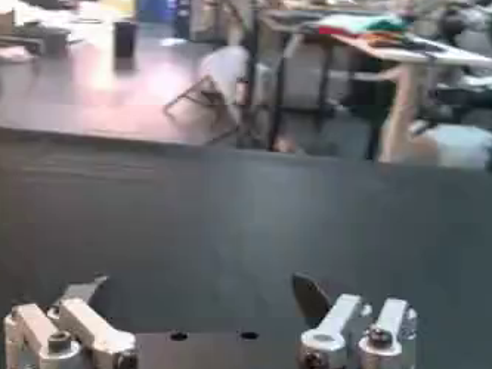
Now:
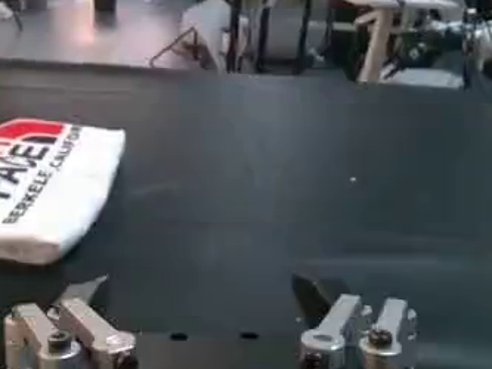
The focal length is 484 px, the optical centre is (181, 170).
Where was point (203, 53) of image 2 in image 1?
[219, 101]
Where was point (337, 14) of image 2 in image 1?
[360, 63]
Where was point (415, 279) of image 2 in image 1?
out of view
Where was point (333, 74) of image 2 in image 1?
[356, 128]
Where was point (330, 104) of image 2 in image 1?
[349, 200]
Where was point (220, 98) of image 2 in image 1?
[204, 190]
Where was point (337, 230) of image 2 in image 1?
out of view
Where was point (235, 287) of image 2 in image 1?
out of view
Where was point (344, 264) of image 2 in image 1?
out of view
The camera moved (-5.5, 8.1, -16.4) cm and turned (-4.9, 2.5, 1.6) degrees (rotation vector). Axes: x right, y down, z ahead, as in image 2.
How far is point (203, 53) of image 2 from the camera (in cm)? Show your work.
Same point in image 1: (219, 101)
Lens distortion: small
With the camera's turn undone = (219, 101) rotated by (4.9, -2.5, -1.6) degrees = (196, 58)
Shift in x = 196 - 203 = -7 px, too small to triangulate
Depth: about 390.4 cm
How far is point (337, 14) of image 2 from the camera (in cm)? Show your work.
Same point in image 1: (360, 63)
Lens distortion: small
With the camera's turn undone = (360, 63) rotated by (4.9, -2.5, -1.6) degrees = (337, 16)
Shift in y = 16 - 14 = 2 px, too small to triangulate
Depth: about 429.0 cm
